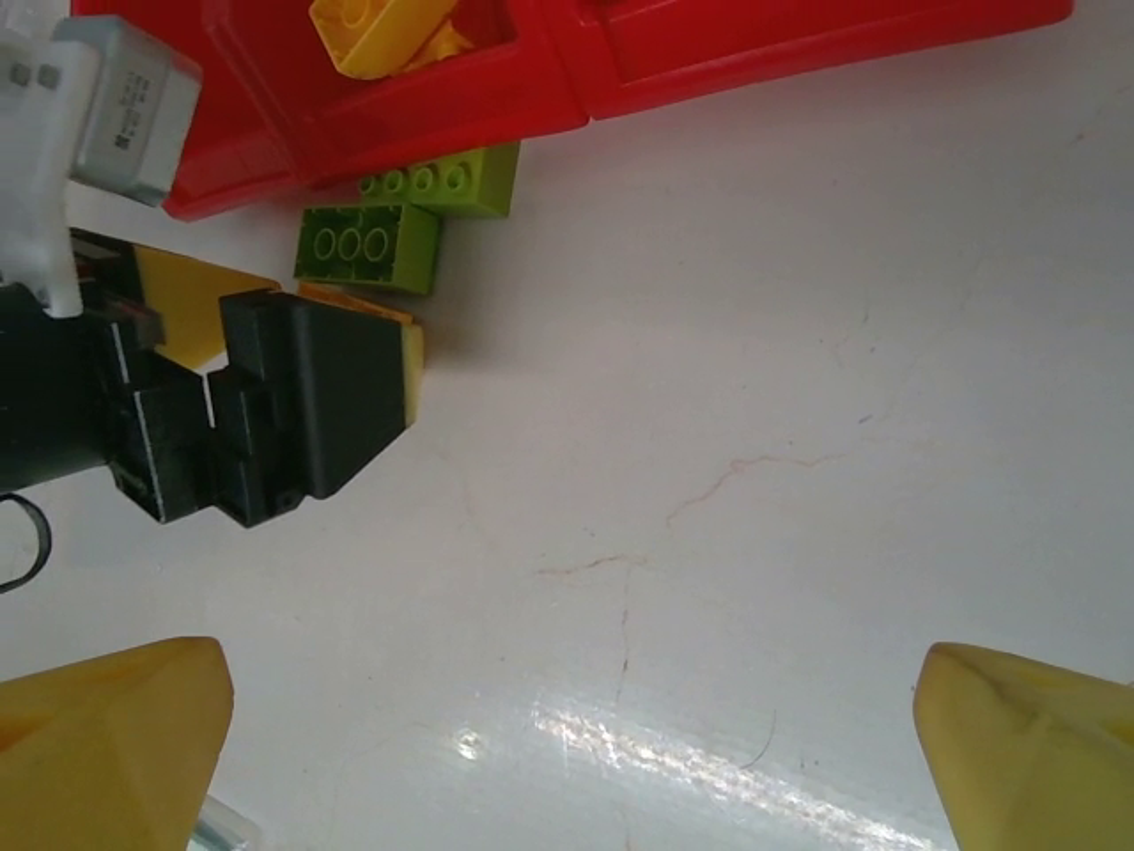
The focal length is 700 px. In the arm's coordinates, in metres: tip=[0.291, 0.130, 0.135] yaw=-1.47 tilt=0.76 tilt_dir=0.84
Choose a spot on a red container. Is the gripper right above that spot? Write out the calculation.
Red container: at (635, 54)
Where the gripper would land: (806, 571)
Error right in the picture ≈ -0.033 m
Error up in the picture ≈ 0.143 m
Picture right, in the arm's axes = (cos(yaw), sin(yaw)) = (cos(-1.47), sin(-1.47)) = (0.101, -0.995)
Picture up, in the arm's axes = (-sin(yaw), cos(yaw)) = (0.995, 0.101)
Move = error right * picture right + error up * picture up = -0.033 * (0.101, -0.995) + 0.143 * (0.995, 0.101) = (0.139, 0.047) m
Target = tip + move = (0.291, 0.130) + (0.139, 0.047) = (0.430, 0.177) m
Length of the move = sqrt(0.139^2 + 0.047^2) = 0.147 m
Lined up (within 0.02 m)? 0.147 >= 0.02, so no
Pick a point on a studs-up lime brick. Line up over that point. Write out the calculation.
Studs-up lime brick: at (470, 185)
Where the gripper would land: (806, 571)
Error right in the picture ≈ -0.110 m
Error up in the picture ≈ 0.130 m
Picture right, in the arm's axes = (cos(yaw), sin(yaw)) = (cos(-1.47), sin(-1.47)) = (0.101, -0.995)
Picture up, in the arm's axes = (-sin(yaw), cos(yaw)) = (0.995, 0.101)
Move = error right * picture right + error up * picture up = -0.110 * (0.101, -0.995) + 0.130 * (0.995, 0.101) = (0.118, 0.123) m
Target = tip + move = (0.291, 0.130) + (0.118, 0.123) = (0.409, 0.253) m
Length of the move = sqrt(0.118^2 + 0.123^2) = 0.170 m
Lined up to begin with (within 0.02 m)? 0.170 >= 0.02, so no
